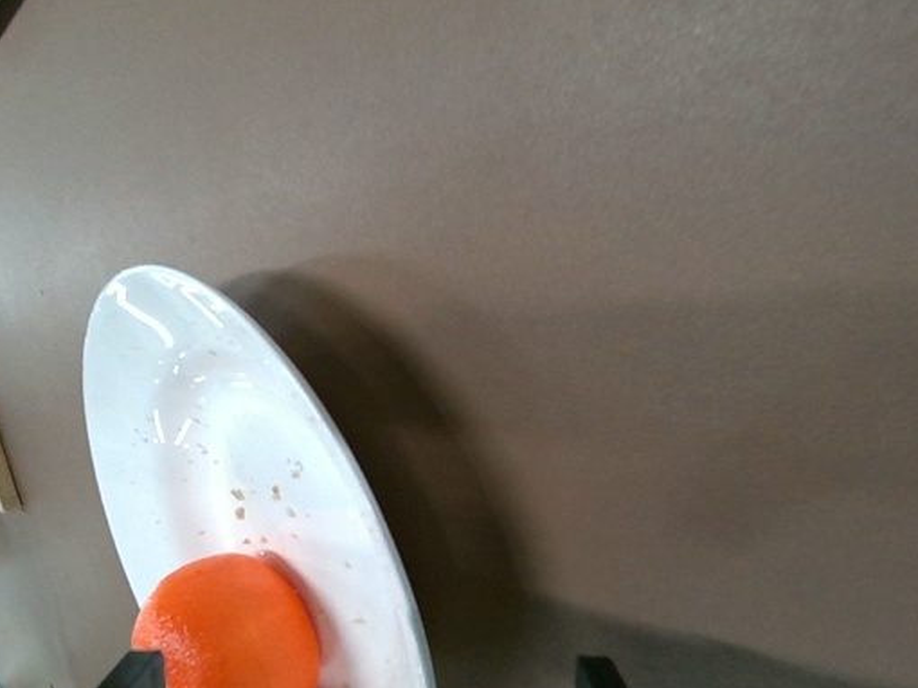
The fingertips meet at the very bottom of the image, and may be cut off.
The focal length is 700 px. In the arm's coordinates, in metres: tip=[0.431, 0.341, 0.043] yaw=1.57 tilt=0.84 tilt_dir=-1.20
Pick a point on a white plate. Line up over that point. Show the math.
White plate: pixel (220, 454)
Spot straight below the gripper: (412, 647)
Gap right in the picture: about -0.146 m
Gap up in the picture: about -0.007 m, ignoring height (the point only appears above the landing spot because of the viewpoint)
Picture right, in the arm's axes = (cos(yaw), sin(yaw)) = (cos(1.57), sin(1.57)) = (0.001, 1.000)
Picture up, in the arm's axes = (-sin(yaw), cos(yaw)) = (-1.000, 0.001)
Move = gap right * picture right + gap up * picture up = -0.146 * (0.001, 1.000) + (-0.007) * (-1.000, 0.001) = (0.007, -0.146) m
New position = tip + move = (0.431, 0.341) + (0.007, -0.146) = (0.438, 0.195) m
Distance to move = sqrt(0.007^2 + (-0.146)^2) = 0.146 m
Lined up already (within 0.02 m)? 0.146 >= 0.02, so no
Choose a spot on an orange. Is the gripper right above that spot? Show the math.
Orange: pixel (227, 622)
Spot straight below the gripper: (412, 647)
Gap right in the picture: about -0.092 m
Gap up in the picture: about -0.043 m, ignoring height (the point only appears above the landing spot because of the viewpoint)
Picture right, in the arm's axes = (cos(yaw), sin(yaw)) = (cos(1.57), sin(1.57)) = (0.001, 1.000)
Picture up, in the arm's axes = (-sin(yaw), cos(yaw)) = (-1.000, 0.001)
Move = gap right * picture right + gap up * picture up = -0.092 * (0.001, 1.000) + (-0.043) * (-1.000, 0.001) = (0.043, -0.092) m
New position = tip + move = (0.431, 0.341) + (0.043, -0.092) = (0.474, 0.249) m
Distance to move = sqrt(0.043^2 + (-0.092)^2) = 0.102 m
Lined up (within 0.02 m)? 0.102 >= 0.02, so no
